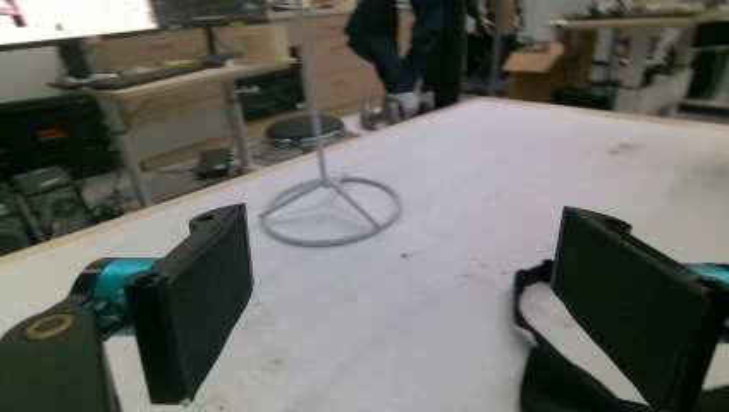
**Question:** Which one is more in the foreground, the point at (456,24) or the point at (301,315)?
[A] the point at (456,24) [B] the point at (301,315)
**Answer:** B

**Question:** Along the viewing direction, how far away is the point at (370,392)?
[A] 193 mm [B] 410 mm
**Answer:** A

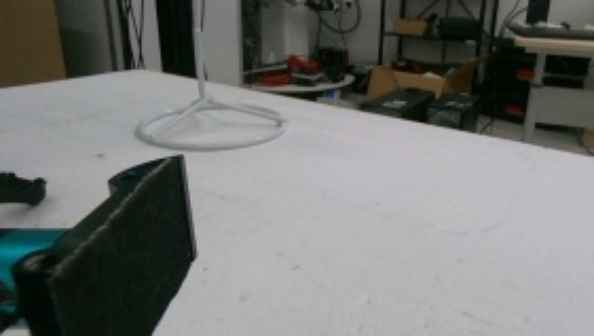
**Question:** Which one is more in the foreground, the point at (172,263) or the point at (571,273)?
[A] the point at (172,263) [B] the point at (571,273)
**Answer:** A

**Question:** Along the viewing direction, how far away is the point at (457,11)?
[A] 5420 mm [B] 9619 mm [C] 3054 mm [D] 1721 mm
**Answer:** C

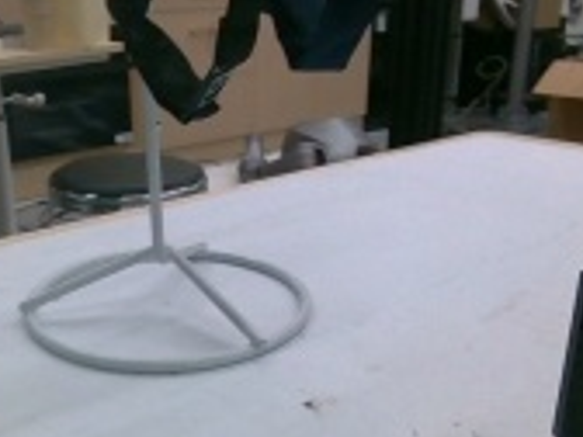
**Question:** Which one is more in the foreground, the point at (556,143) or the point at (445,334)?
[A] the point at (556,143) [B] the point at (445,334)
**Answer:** B

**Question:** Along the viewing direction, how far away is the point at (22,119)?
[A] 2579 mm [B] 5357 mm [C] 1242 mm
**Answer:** A

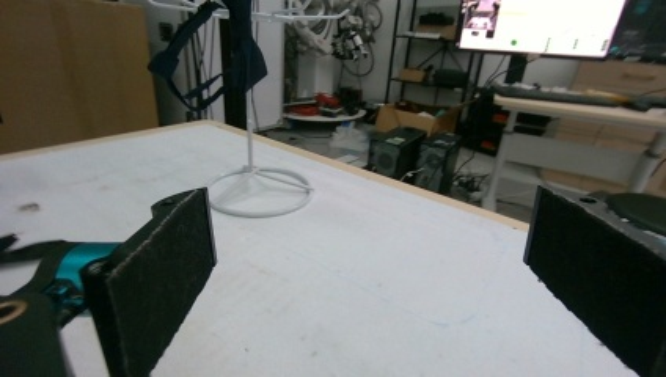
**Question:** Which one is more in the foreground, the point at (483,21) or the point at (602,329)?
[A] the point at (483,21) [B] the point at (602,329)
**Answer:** B

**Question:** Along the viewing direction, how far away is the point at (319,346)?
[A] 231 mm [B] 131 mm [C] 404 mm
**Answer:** A

